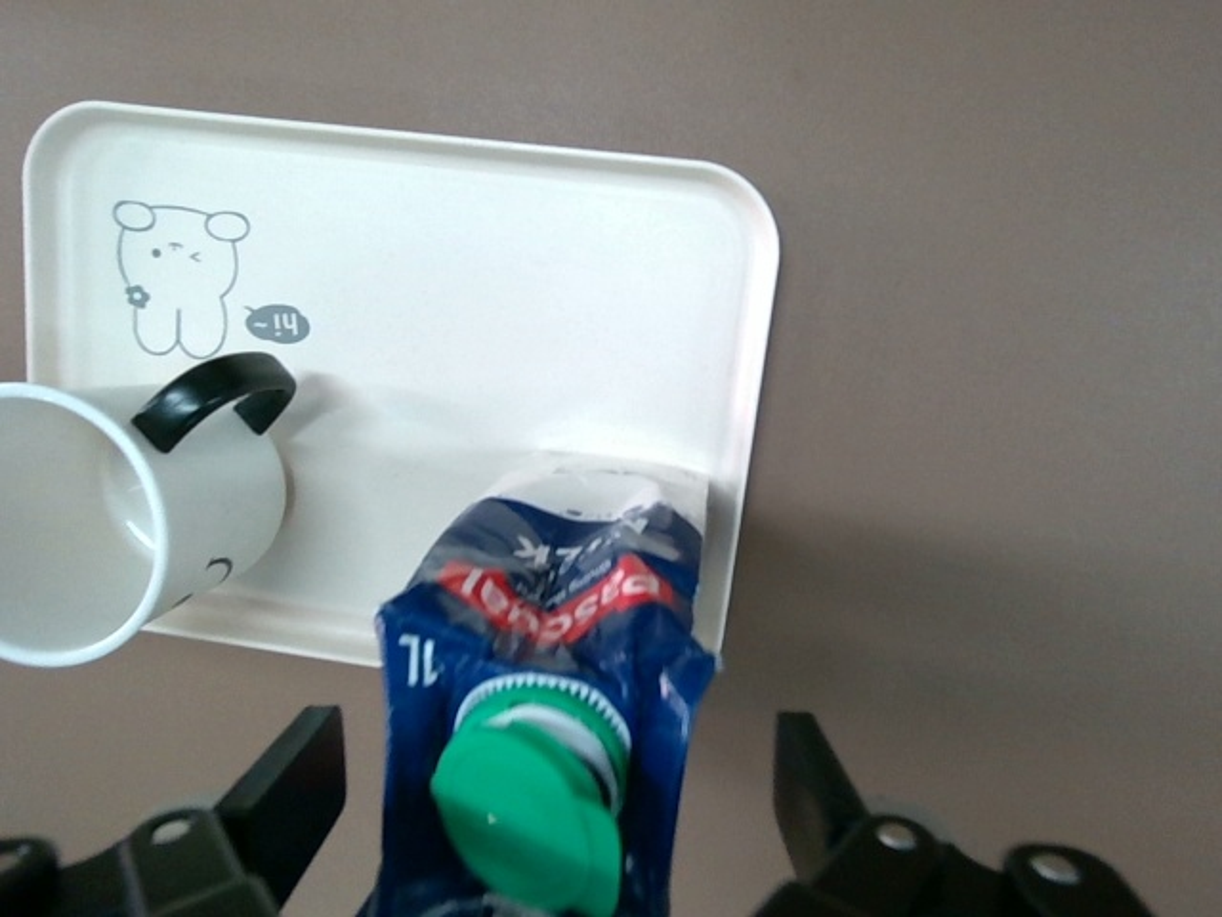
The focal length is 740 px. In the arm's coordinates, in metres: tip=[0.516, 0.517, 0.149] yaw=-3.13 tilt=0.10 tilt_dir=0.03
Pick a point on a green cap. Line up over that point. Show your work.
Green cap: at (527, 820)
Going straight down, the gripper lands at: (567, 730)
Offset right in the image ≈ 0.002 m
Offset up in the image ≈ 0.012 m (measured parallel to the ground, though from here the point appears below the landing spot)
Image right, in the arm's axes = (cos(yaw), sin(yaw)) = (cos(-3.13), sin(-3.13)) = (-1.000, -0.012)
Image up, in the arm's axes = (-sin(yaw), cos(yaw)) = (0.012, -1.000)
Move = offset right × image right + offset up × image up = 0.002 × (-1.000, -0.012) + 0.012 × (0.012, -1.000) = (-0.002, -0.012) m
Goal = tip + move = (0.516, 0.517) + (-0.002, -0.012) = (0.514, 0.505) m
Distance to move = √((-0.002)² + (-0.012)²) = 0.012 m
Lined up to begin with (within 0.02 m)? 0.012 < 0.02, so yes
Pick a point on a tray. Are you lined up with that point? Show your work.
Tray: at (478, 306)
Going straight down, the gripper lands at: (567, 730)
Offset right in the image ≈ -0.058 m
Offset up in the image ≈ 0.107 m
Image right, in the arm's axes = (cos(yaw), sin(yaw)) = (cos(-3.13), sin(-3.13)) = (-1.000, -0.012)
Image up, in the arm's axes = (-sin(yaw), cos(yaw)) = (0.012, -1.000)
Move = offset right × image right + offset up × image up = -0.058 × (-1.000, -0.012) + 0.107 × (0.012, -1.000) = (0.059, -0.106) m
Goal = tip + move = (0.516, 0.517) + (0.059, -0.106) = (0.575, 0.411) m
Distance to move = √(0.059² + (-0.106)²) = 0.121 m
Lined up (within 0.02 m)? 0.121 ≥ 0.02, so no
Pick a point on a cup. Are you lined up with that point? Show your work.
Cup: at (111, 533)
Going straight down, the gripper lands at: (567, 730)
Offset right in the image ≈ -0.204 m
Offset up in the image ≈ 0.017 m
Image right, in the arm's axes = (cos(yaw), sin(yaw)) = (cos(-3.13), sin(-3.13)) = (-1.000, -0.012)
Image up, in the arm's axes = (-sin(yaw), cos(yaw)) = (0.012, -1.000)
Move = offset right × image right + offset up × image up = -0.204 × (-1.000, -0.012) + 0.017 × (0.012, -1.000) = (0.204, -0.015) m
Goal = tip + move = (0.516, 0.517) + (0.204, -0.015) = (0.720, 0.502) m
Distance to move = √(0.204² + (-0.015)²) = 0.205 m
Lined up (within 0.02 m)? 0.205 ≥ 0.02, so no
